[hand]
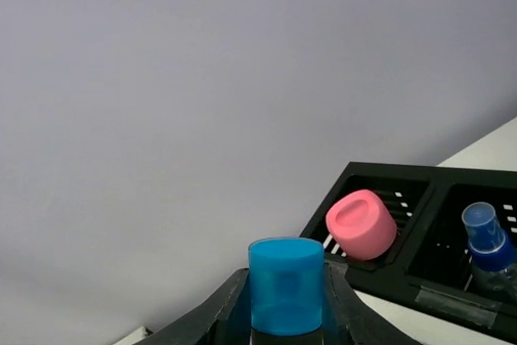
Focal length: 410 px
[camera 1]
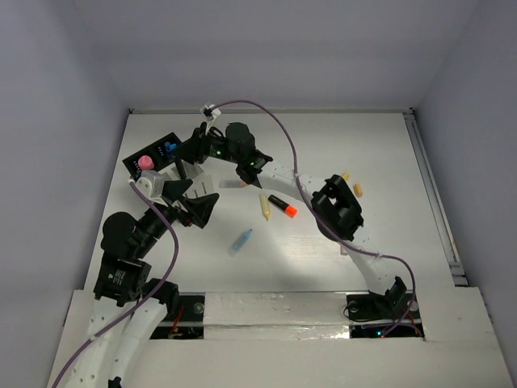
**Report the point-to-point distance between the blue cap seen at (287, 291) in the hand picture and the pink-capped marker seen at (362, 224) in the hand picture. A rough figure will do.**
6 inches

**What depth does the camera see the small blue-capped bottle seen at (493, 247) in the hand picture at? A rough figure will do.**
9 inches

